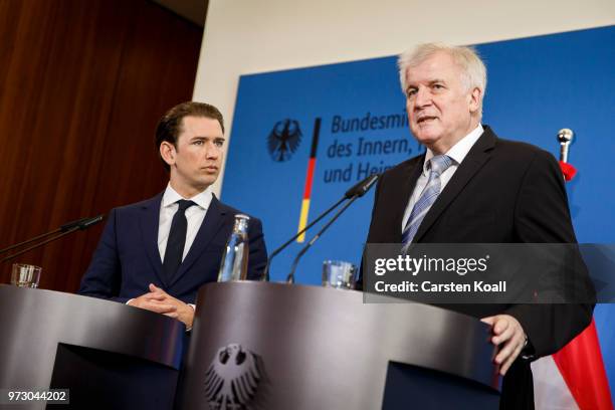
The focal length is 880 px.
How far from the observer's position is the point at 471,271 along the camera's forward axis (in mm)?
2371

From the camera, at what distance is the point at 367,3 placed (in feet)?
18.4

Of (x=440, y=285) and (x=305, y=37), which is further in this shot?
(x=305, y=37)

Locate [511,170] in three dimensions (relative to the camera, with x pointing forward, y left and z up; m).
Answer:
(2.48, -0.57, 0.10)

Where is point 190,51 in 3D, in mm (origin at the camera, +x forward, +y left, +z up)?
(8016, 1061, 1389)

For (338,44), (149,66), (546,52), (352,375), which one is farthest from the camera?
(149,66)

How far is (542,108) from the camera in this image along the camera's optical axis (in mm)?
4609

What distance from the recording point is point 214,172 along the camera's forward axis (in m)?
3.82

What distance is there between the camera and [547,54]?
4656mm

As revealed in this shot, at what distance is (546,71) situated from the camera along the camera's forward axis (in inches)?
183

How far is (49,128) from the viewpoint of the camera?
684 cm

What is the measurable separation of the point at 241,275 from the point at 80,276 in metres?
5.11

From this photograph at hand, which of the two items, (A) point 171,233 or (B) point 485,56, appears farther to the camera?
(B) point 485,56

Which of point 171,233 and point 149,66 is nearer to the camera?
point 171,233

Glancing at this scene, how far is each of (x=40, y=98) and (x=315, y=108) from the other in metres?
2.44

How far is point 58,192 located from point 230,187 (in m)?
1.81

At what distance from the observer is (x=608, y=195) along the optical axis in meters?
4.20

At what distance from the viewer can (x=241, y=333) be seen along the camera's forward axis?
1.91 metres

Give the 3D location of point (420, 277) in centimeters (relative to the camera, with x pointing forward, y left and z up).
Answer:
(241, -31, -20)

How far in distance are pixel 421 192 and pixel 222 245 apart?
116 centimetres

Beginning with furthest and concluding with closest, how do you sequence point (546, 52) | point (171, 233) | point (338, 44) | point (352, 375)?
1. point (338, 44)
2. point (546, 52)
3. point (171, 233)
4. point (352, 375)

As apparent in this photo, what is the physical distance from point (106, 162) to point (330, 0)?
8.28 feet

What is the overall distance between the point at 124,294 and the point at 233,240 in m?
1.31
